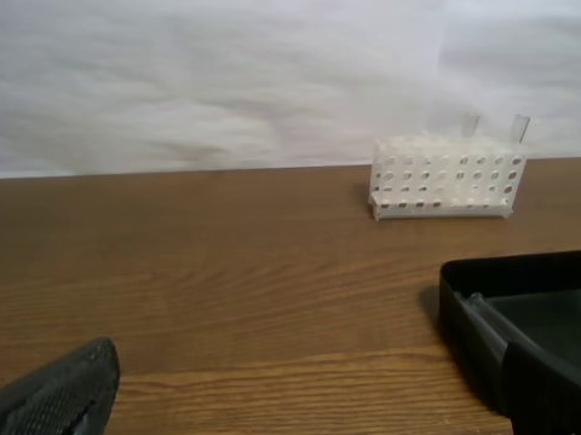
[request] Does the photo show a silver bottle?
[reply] Nope.
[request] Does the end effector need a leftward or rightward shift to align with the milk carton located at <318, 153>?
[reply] Milk carton not visible.
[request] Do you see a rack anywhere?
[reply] Yep.
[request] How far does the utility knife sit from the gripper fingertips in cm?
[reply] Not in the image.
